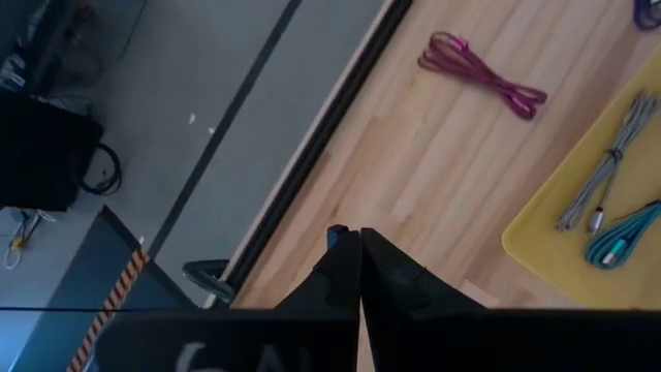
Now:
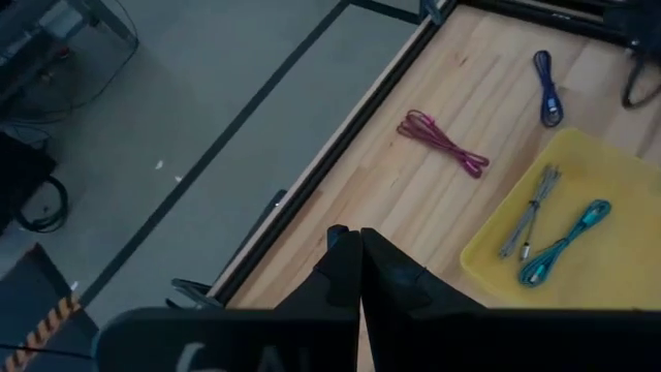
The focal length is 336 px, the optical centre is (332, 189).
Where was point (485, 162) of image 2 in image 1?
[541, 98]
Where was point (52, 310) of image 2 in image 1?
[129, 262]
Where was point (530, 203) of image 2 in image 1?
[607, 153]
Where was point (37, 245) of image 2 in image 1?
[105, 206]
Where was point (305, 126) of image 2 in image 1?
[331, 56]
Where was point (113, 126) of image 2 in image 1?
[143, 83]
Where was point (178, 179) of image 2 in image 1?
[211, 130]
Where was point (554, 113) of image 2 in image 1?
[656, 5]
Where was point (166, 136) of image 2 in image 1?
[193, 87]
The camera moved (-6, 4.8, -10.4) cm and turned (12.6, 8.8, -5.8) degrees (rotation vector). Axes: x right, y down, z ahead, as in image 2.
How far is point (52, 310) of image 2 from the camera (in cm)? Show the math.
Match in image 1: (129, 262)
Lens distortion: small
Corrected for the turn = (129, 262) rotated by (-12.6, -8.8, 5.8) degrees = (19, 330)
Disparity in x = 19 - 52 = -33 px
Pixels from centre = 19 - 332 = -313 px
Depth = (focal length * move right - pixels from centre * move ahead) / disparity = (336 * (-6) - (-313) * (-10.4)) / (-33) = (-2016 - 3255.2) / (-33) = -5271.2 / (-33) = 159.7 cm
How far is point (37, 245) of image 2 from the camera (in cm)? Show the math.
Match in image 1: (105, 206)
Lens distortion: small
Corrected for the turn = (105, 206) rotated by (-12.6, -8.8, 5.8) degrees = (7, 259)
Disparity in x = 7 - 37 = -30 px
Pixels from centre = 7 - 332 = -325 px
Depth = (focal length * move right - pixels from centre * move ahead) / disparity = (336 * (-6) - (-325) * (-10.4)) / (-30) = (-2016 - 3380) / (-30) = -5396 / (-30) = 179.9 cm
